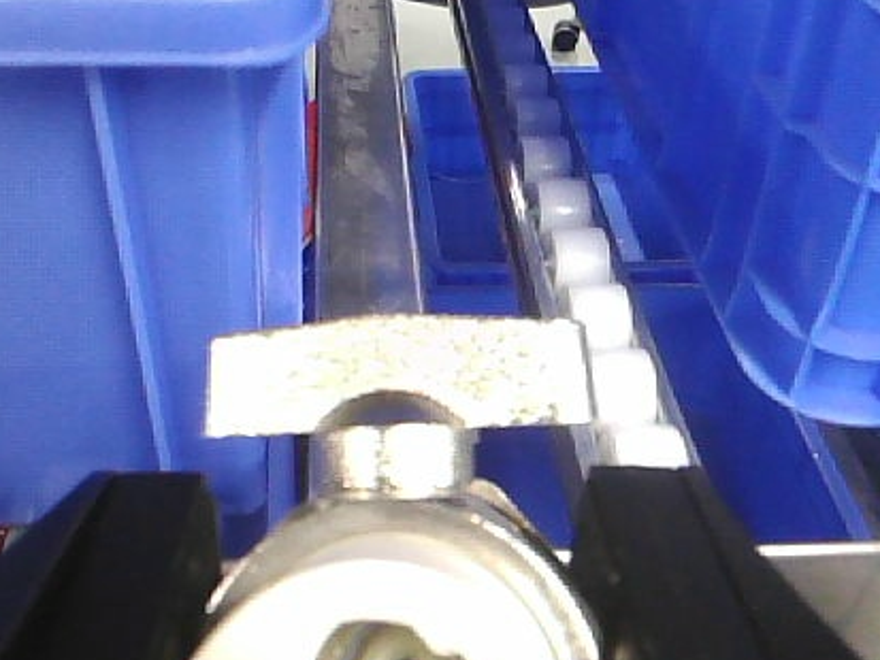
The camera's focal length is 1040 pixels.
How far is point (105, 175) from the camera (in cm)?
21.6
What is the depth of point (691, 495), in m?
0.100
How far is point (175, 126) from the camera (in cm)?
21.3
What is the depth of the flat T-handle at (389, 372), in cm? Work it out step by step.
Actual size: about 3.8 cm
Edges: (207, 380), (584, 365)
Size in the image = sqrt((584 - 207)^2 + (380 - 365)^2) = 377 px
Depth = focal length * actual size / size in the image = 1040 * 3.8 / 377 = 10.5 cm
